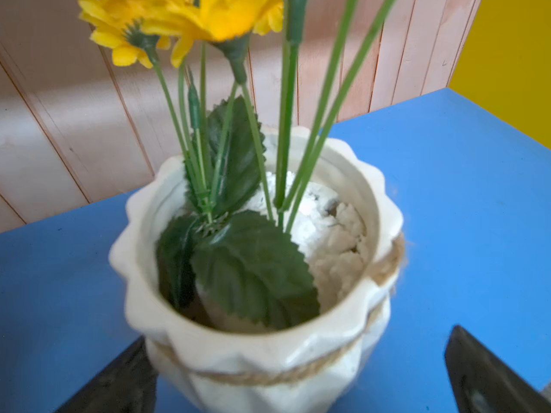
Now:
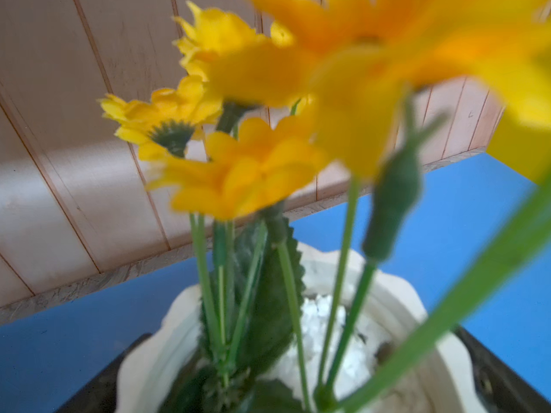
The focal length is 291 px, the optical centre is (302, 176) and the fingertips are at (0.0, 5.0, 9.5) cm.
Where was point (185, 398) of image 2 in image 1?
[179, 237]
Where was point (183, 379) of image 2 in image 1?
[177, 224]
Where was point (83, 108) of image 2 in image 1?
[69, 50]
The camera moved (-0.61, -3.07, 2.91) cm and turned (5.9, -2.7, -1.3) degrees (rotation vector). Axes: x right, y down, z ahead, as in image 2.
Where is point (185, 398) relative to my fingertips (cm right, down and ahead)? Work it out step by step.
In image 1: (179, 237)
Lens distortion: small
Without the rotation = (179, 237) rotated by (-5.9, 2.7, 1.3) degrees = (190, 265)
Parallax in y = 265 − 398 = -133 px
Pixels from centre = 265 − 176 = 89 px
Depth = (focal length × move down − pixels from centre × move ahead) / parallax = (291 × (-3.07) − 89 × 2.91) / (-133) = (-893.37 − 258.99) / (-133) = -1152.36 / (-133) = 8.7 cm
Right of the camera ≈ -3.5 cm
Down from the camera ≈ 6.2 cm
Offset = (right, down, depth) − fingertips = (-3.5, 6.2, 8.7) − (0.0, 5.0, 9.5) = (-3.5, 1.2, -0.8) cm
If I closed now, would that point be between the fingertips? maybe
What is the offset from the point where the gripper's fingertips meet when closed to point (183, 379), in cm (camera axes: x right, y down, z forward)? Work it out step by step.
In image 1: (177, 224)
Lens distortion: small
Without the rotation = (177, 224) rotated by (-5.9, 2.7, 1.3) degrees = (189, 251)
Parallax in y = 251 − 379 = -128 px
Pixels from centre = 251 − 176 = 75 px
Depth = (focal length × move down − pixels from centre × move ahead) / parallax = (291 × (-3.07) − 75 × 2.91) / (-128) = (-893.37 − 218.25) / (-128) = -1111.62 / (-128) = 8.7 cm
Right of the camera ≈ -3.5 cm
Down from the camera ≈ 5.7 cm
Offset = (right, down, depth) − fingertips = (-3.5, 5.7, 8.7) − (0.0, 5.0, 9.5) = (-3.5, 0.7, -0.8) cm
If I closed now, would that point be between the fingertips? maybe
